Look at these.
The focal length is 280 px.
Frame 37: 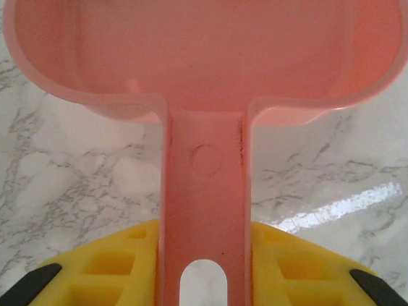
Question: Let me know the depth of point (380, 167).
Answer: 143mm

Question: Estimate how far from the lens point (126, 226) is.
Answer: 148mm

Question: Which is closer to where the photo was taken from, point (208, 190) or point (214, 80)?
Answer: point (208, 190)

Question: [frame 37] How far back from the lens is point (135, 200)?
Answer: 147mm

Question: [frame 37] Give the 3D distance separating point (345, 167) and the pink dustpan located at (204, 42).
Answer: 93mm

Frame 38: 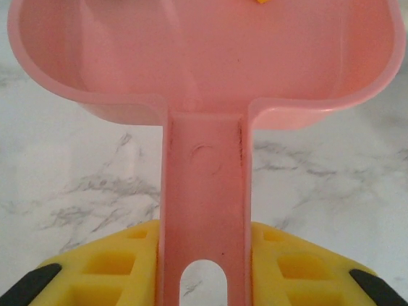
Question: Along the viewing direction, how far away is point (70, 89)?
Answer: 86mm

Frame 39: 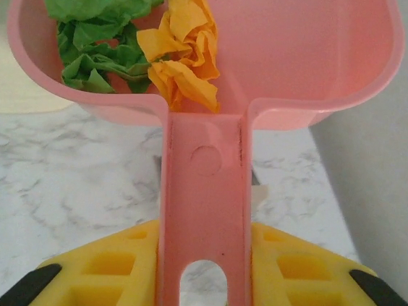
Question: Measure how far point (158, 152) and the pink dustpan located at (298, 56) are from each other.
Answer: 361mm

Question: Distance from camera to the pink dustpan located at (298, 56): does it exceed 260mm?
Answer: no

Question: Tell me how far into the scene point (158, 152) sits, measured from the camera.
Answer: 467mm

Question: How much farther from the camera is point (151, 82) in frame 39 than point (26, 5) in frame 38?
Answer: 27mm

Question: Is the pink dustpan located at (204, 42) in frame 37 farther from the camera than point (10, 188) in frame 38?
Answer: no

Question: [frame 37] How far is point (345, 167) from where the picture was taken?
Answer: 144mm

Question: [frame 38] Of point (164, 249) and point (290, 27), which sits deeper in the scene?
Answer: point (290, 27)

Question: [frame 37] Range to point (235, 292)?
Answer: 78mm

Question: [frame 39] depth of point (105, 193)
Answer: 411mm

